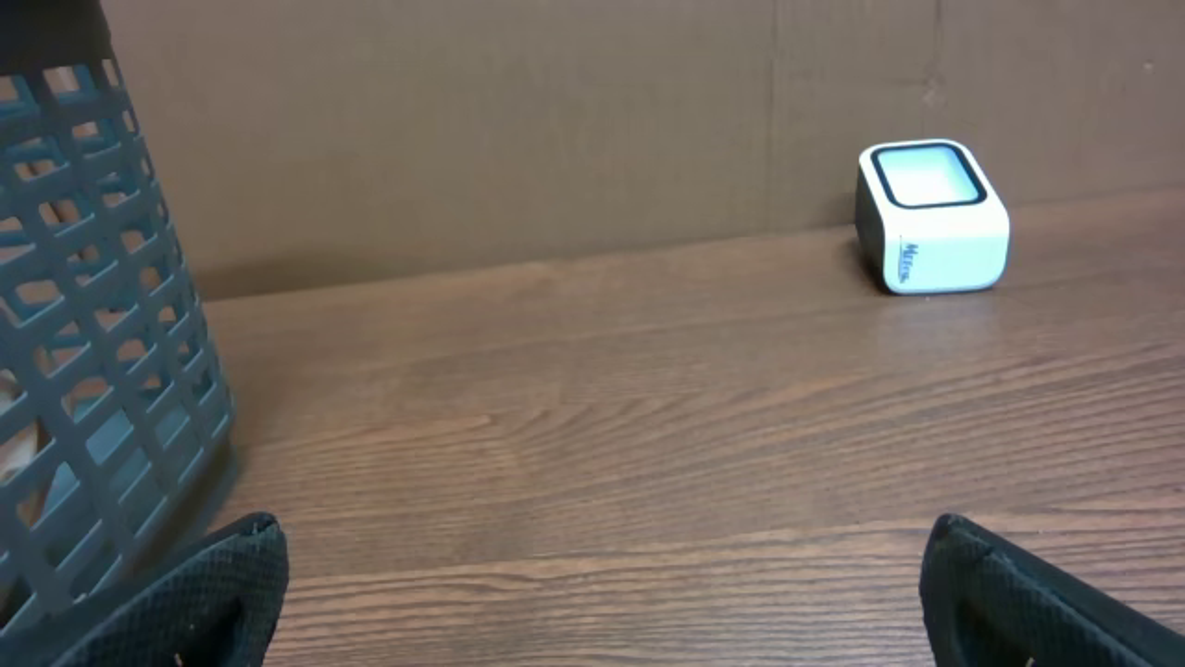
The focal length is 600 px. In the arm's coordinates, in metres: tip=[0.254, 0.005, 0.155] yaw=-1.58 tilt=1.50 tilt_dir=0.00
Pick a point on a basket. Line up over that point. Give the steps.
Basket: at (71, 427)
Spot straight below the gripper: below the picture
Offset right in the picture ≈ -0.227 m
Offset up in the picture ≈ 0.129 m
Picture right, in the arm's axes = (cos(yaw), sin(yaw)) = (cos(-1.58), sin(-1.58)) = (-0.009, -1.000)
Picture up, in the arm's axes = (-sin(yaw), cos(yaw)) = (1.000, -0.009)
Move = offset right × picture right + offset up × picture up = -0.227 × (-0.009, -1.000) + 0.129 × (1.000, -0.009) = (0.131, 0.226) m
Target = tip + move = (0.254, 0.005) + (0.131, 0.226) = (0.385, 0.231) m
Distance to move = √(0.131² + 0.226²) = 0.261 m
Lined up to begin with (within 0.02 m)? 0.261 ≥ 0.02, so no
